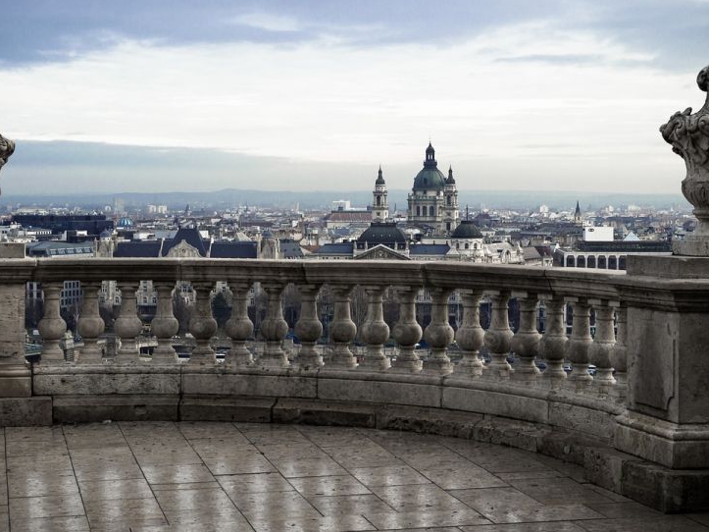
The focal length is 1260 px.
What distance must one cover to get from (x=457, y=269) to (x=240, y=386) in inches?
66.7

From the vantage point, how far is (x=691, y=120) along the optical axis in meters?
6.15

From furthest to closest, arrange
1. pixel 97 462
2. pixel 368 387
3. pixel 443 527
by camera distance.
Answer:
pixel 368 387
pixel 97 462
pixel 443 527

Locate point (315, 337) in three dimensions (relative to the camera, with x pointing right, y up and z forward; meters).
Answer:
(-0.26, -0.47, 8.36)

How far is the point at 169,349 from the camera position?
8.44m

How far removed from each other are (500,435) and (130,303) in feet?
8.49

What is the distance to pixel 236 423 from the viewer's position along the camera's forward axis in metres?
8.08

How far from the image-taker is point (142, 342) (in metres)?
9.79

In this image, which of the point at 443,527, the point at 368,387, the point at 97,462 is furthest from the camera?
the point at 368,387

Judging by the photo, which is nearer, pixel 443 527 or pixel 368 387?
pixel 443 527

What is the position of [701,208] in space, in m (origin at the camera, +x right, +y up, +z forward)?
(1.71, 0.28, 6.24)

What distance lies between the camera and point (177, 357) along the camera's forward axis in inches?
335

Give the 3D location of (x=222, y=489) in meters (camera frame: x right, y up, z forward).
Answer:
(-0.66, -1.11, 6.24)

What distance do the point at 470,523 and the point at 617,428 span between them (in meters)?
1.19

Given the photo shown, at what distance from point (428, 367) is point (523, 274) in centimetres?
102

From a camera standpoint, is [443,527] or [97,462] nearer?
[443,527]

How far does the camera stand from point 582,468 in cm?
678

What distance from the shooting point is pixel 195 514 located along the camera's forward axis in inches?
226

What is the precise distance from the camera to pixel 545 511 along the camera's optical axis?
5.88 metres

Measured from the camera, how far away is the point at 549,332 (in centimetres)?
746

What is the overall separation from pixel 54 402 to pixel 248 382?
49.8 inches

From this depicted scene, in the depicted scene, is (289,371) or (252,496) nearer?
(252,496)

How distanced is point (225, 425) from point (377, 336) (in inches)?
44.7
